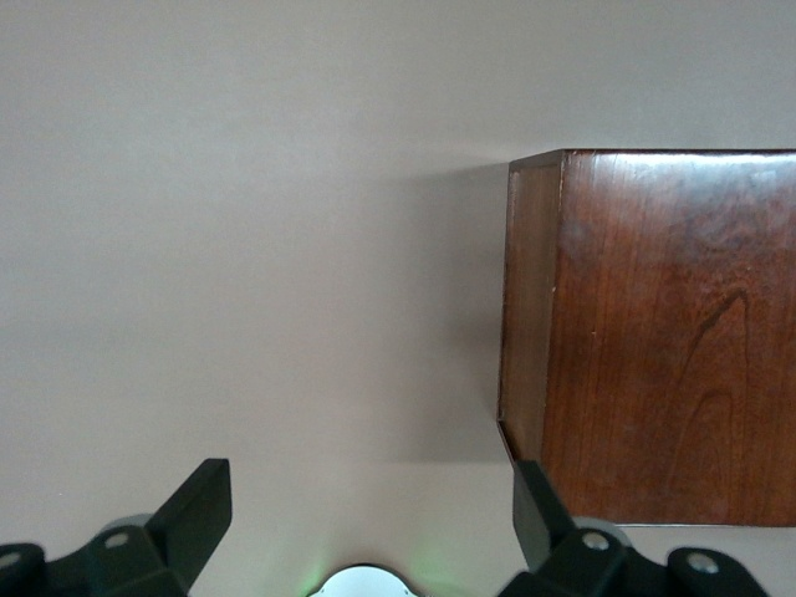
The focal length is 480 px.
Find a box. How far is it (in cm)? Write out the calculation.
Location: (658, 336)
Endpoints: (646, 522), (648, 151)
Apparent size = √((648 − 646)² + (522 − 151)²) = 371 px
True size ≈ 33.7 cm
Distance from the camera = focal length × true size ÷ apparent size = 480 × 33.7 ÷ 371 = 43.6 cm
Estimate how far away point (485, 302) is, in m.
0.624
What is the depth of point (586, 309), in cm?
40.7
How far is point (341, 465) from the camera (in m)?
0.681
